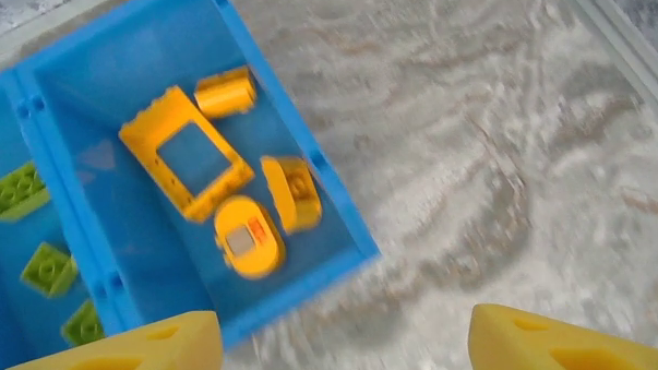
1. In the picture, is moving to the green lego near column 19, row 193 from the centre a move towards or away from the right edge?
away from
2. Which edge should a side-to-side scan start from, right or left, if the orange lego near column 171, row 111 is meant to come ahead of the green lego near column 19, row 193?
right
3. If the left and right halves of the photo were swapped, would the orange lego near column 171, row 111 end up in the right half?
yes
4. Counting pixel rows from the top of the image, which of the green lego near column 19, row 193 or the orange lego near column 171, row 111 has the lower row index?
the orange lego
